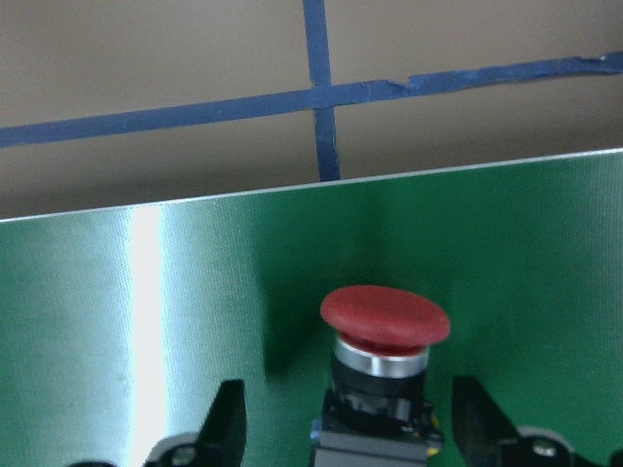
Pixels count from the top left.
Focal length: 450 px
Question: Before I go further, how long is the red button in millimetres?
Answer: 40mm

